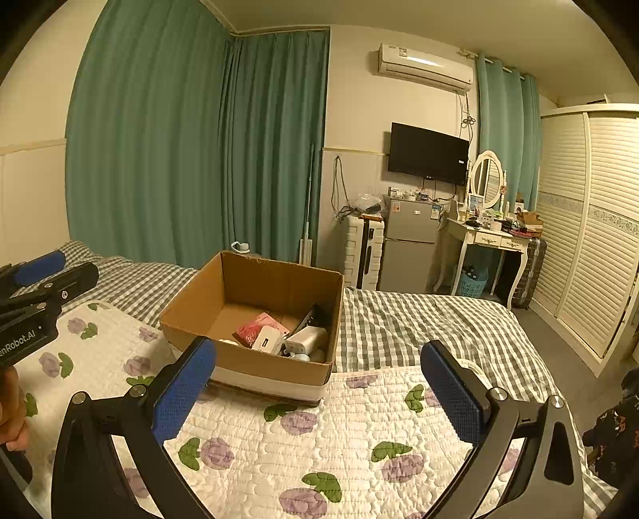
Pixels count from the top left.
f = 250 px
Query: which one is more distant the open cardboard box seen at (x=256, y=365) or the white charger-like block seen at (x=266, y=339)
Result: That's the white charger-like block.
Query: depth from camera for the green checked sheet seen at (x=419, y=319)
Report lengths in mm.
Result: Roughly 463 millimetres from the viewpoint.
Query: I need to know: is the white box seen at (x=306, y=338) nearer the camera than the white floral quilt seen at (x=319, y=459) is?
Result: No
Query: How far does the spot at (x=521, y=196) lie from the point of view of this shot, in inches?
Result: It's 68.4 inches away.
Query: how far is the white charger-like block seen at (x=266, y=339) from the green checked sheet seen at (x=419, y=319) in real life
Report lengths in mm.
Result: Around 310 millimetres.
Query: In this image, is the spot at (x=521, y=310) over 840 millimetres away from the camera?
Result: Yes
